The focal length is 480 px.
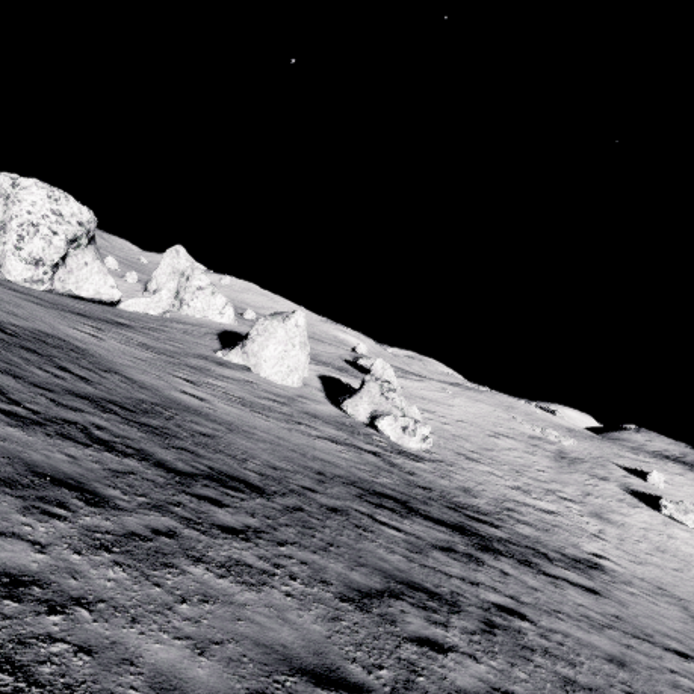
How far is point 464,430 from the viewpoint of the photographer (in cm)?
3717

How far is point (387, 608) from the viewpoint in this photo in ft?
24.1

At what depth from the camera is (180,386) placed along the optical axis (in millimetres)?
18488

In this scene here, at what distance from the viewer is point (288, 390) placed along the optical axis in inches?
1106

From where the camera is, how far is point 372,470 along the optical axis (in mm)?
18084

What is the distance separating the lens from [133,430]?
34.6 ft

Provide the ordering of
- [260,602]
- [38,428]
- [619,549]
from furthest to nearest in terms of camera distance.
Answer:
[619,549], [38,428], [260,602]

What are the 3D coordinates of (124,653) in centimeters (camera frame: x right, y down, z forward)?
(-184, 254, 400)

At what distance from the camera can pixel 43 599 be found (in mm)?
4177

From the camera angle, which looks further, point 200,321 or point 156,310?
point 200,321

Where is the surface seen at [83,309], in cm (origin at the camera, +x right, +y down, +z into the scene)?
(-1696, -240, 3056)

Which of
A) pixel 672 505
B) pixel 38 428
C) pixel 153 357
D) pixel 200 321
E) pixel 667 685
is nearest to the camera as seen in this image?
pixel 38 428

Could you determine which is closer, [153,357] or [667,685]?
[667,685]

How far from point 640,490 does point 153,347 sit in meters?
36.3

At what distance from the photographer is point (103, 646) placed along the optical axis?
3974 mm

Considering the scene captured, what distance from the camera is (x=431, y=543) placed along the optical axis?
40.0 feet

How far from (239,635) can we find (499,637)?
203 inches

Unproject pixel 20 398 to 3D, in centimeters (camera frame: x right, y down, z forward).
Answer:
(-638, 101, 927)

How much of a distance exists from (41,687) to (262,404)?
61.3 ft

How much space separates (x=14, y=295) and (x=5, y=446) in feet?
71.8

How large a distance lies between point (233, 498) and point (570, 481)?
31155 mm

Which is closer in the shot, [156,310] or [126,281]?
[156,310]

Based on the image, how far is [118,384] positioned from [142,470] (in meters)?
7.04
